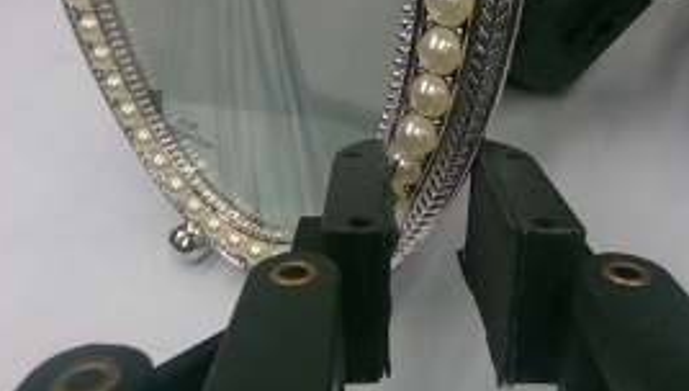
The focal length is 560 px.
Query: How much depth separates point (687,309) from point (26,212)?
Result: 5.8 inches
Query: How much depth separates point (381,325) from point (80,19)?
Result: 3.0 inches
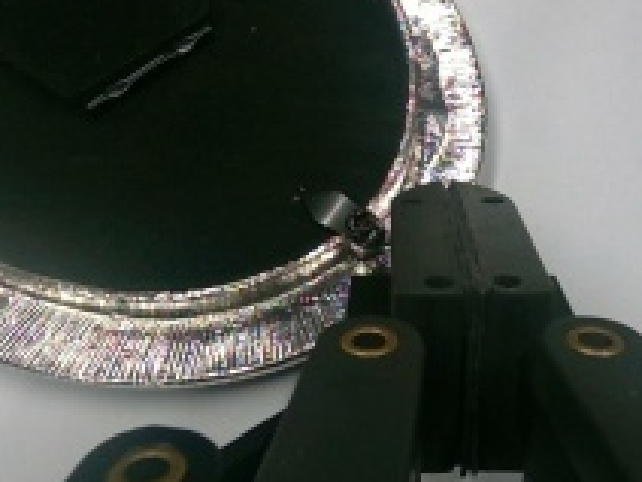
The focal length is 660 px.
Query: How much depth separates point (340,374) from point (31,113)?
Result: 2.6 inches
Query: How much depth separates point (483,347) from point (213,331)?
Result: 1.4 inches
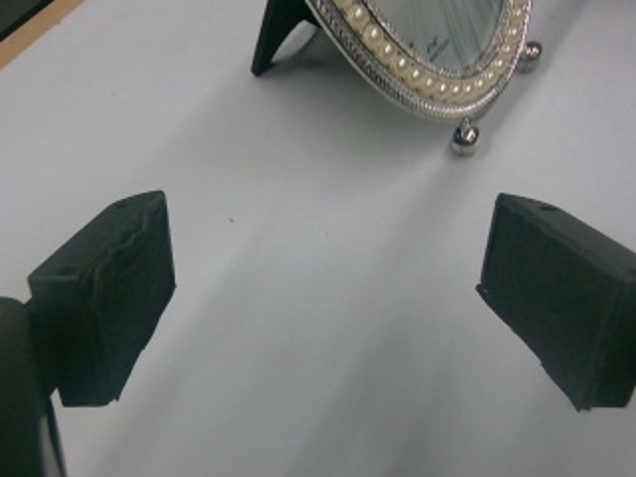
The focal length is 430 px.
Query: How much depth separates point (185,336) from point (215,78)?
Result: 3.4 inches
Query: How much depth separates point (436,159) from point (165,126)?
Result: 2.0 inches
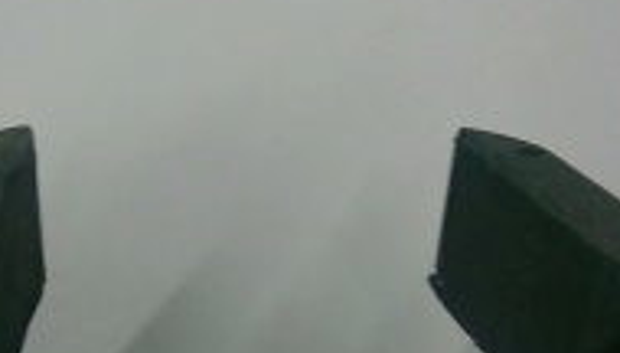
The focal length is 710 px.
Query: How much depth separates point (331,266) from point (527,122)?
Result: 1.0 inches
